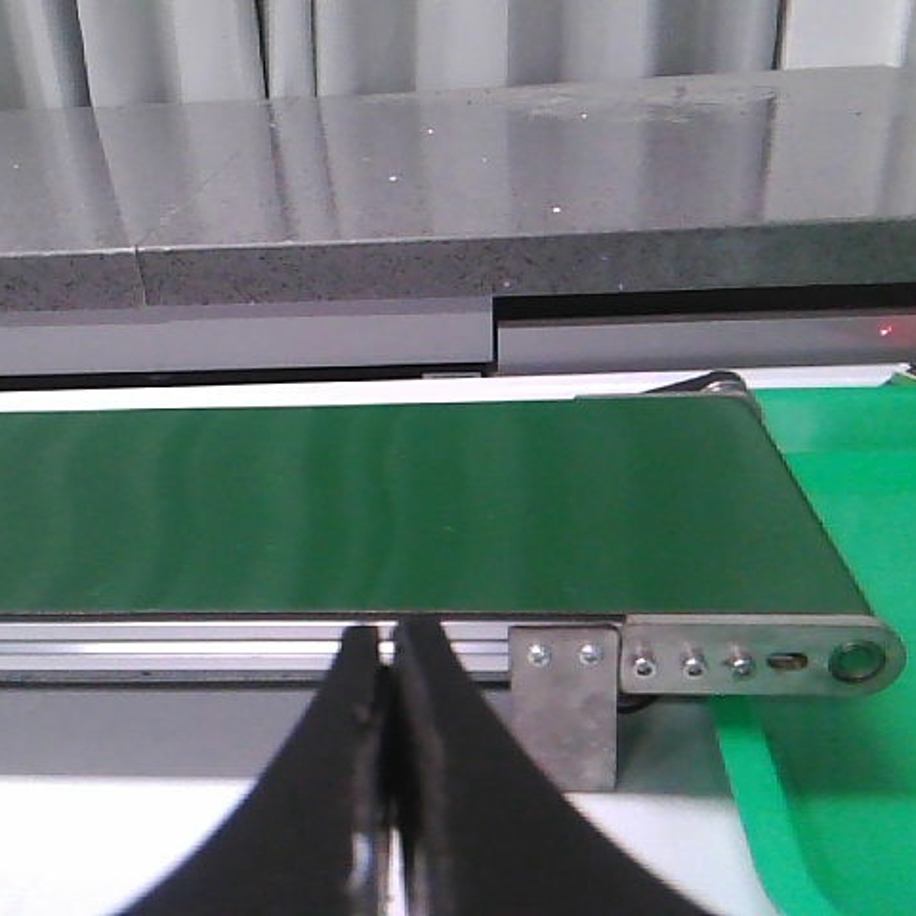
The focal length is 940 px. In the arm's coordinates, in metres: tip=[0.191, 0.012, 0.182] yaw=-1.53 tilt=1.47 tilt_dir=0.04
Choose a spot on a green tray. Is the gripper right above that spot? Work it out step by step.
Green tray: pixel (867, 796)
Going straight down, the gripper lands: below the picture
Gap right in the picture ≈ 0.144 m
Gap up in the picture ≈ 0.132 m
Picture right, in the arm's axes = (cos(yaw), sin(yaw)) = (cos(-1.53), sin(-1.53)) = (0.041, -0.999)
Picture up, in the arm's axes = (-sin(yaw), cos(yaw)) = (0.999, 0.041)
Move = gap right × picture right + gap up × picture up = 0.144 × (0.041, -0.999) + 0.132 × (0.999, 0.041) = (0.138, -0.138) m
New position = tip + move = (0.191, 0.012) + (0.138, -0.138) = (0.329, -0.126) m
Length of the move = √(0.138² + (-0.138)²) = 0.195 m
Lined up (within 0.02 m)? 0.195 ≥ 0.02, so no
